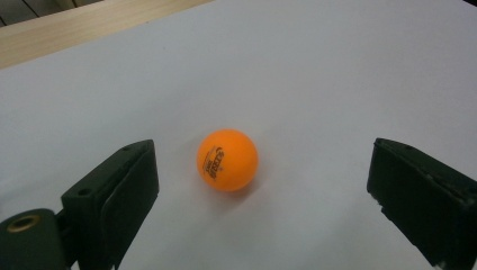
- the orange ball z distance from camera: 0.142m
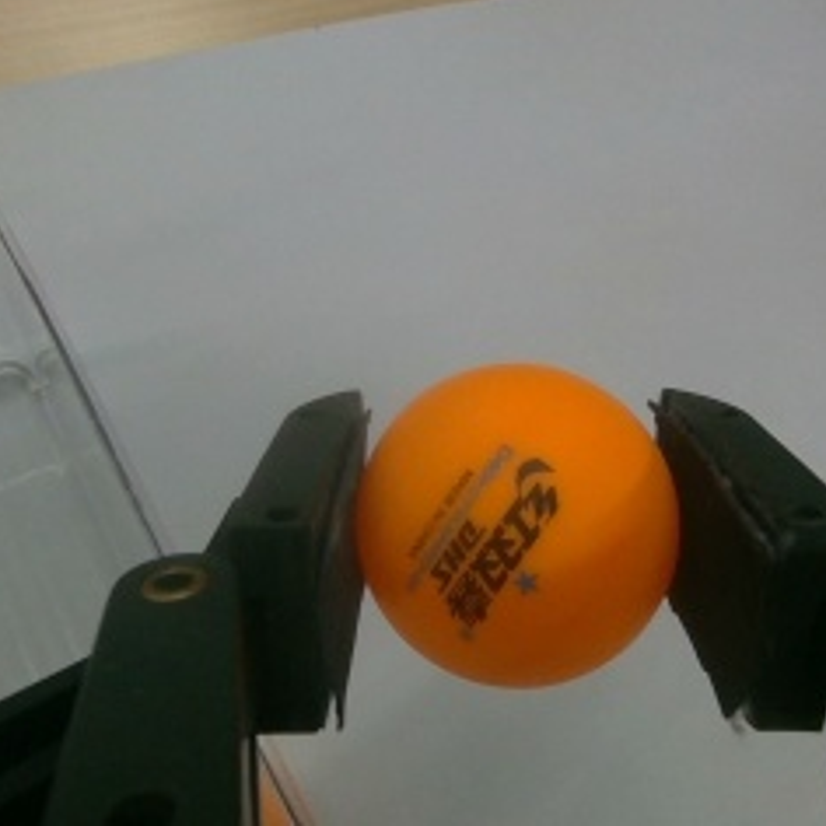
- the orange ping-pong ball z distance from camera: 0.081m
